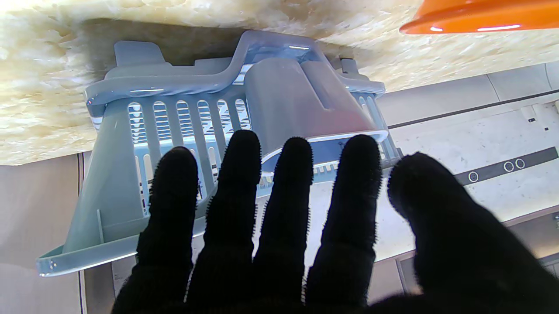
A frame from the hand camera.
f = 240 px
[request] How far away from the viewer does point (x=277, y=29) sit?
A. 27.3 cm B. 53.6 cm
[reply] A
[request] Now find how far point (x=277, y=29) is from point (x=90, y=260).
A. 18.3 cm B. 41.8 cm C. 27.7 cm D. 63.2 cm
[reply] C
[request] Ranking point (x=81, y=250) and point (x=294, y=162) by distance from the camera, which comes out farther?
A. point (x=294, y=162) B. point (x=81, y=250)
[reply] B
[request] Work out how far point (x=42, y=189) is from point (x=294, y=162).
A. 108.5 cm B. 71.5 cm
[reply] B
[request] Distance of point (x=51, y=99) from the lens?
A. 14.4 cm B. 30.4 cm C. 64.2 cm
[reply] B
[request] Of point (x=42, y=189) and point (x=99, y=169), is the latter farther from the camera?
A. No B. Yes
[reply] A
